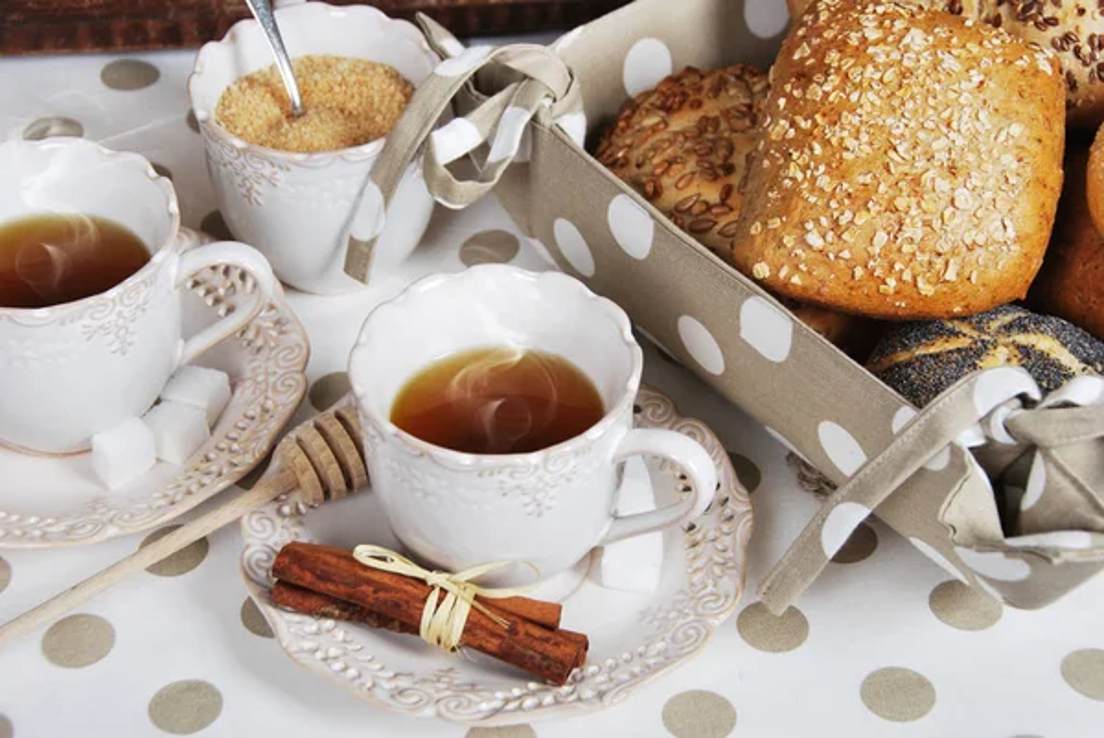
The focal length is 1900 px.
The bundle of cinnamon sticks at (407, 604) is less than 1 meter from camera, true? yes
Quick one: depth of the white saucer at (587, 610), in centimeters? roughly 59.1 centimeters
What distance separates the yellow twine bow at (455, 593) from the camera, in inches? roughly 22.4 inches
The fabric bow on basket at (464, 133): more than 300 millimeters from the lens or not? yes
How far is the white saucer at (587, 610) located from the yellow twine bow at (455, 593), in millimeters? roughly 46 millimeters
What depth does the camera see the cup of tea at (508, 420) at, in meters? roughly 0.590 meters
